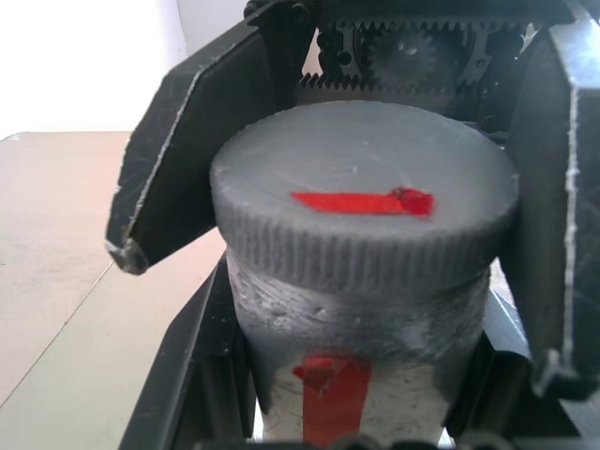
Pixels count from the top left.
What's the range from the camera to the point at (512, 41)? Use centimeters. 8.0 cm
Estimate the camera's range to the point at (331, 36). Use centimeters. 9.6 cm
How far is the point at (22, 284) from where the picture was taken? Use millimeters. 338 mm
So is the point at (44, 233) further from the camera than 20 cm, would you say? Yes
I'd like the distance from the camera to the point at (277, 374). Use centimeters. 6.2 cm
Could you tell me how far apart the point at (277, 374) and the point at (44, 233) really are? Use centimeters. 44.6 cm
